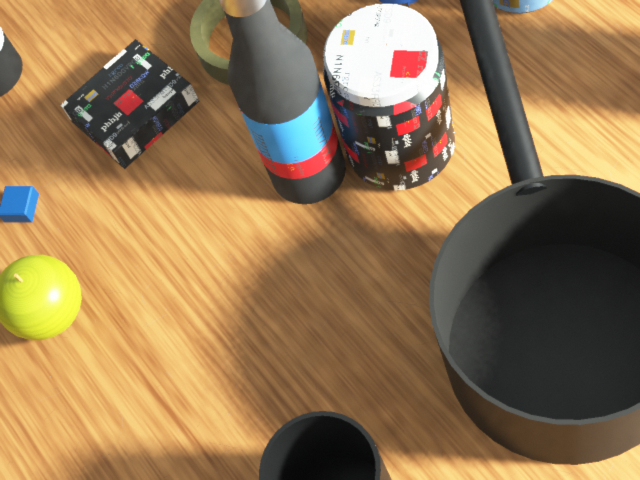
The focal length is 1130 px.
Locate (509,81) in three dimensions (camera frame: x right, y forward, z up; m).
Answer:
(0.128, 0.766, 0.107)

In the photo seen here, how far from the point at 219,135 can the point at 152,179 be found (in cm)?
6.5

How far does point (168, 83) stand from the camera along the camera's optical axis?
91.8 cm

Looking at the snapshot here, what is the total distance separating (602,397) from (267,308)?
0.249 m

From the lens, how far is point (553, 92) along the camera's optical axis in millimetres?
881

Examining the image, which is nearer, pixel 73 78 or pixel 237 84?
pixel 237 84

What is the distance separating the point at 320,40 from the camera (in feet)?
3.099

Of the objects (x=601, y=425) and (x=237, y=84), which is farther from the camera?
(x=237, y=84)

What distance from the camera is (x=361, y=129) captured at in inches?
31.17

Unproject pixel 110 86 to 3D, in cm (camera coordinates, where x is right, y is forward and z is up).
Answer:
(-17.2, 92.7, 12.6)

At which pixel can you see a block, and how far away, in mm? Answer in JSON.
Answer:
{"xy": [18, 204], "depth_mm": 905}

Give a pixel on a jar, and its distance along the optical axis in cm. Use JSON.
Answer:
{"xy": [390, 96], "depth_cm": 75.5}

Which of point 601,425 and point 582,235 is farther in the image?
point 582,235

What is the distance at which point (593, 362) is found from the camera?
30.46 inches

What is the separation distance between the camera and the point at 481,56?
0.777 metres

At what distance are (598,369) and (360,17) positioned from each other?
0.292 metres

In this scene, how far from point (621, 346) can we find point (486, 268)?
0.358 feet

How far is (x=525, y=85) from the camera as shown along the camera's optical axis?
88.9 centimetres

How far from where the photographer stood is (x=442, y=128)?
81.9 cm
